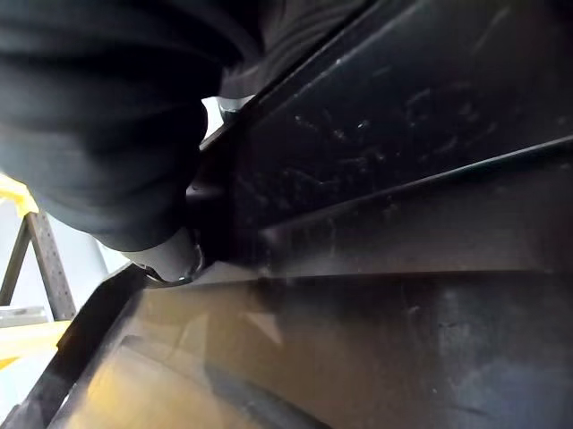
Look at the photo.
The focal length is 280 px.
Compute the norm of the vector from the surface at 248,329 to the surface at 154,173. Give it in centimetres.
I get 5.5 cm.
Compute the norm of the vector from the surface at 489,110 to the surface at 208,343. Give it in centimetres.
I get 10.3 cm.
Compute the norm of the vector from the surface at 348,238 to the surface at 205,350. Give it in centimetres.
I get 6.3 cm.
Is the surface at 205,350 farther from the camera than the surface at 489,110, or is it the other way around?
The surface at 205,350, I'd say.
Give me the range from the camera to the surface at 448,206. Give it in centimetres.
It's about 6.5 cm away.
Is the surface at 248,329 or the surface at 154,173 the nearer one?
Closer: the surface at 154,173
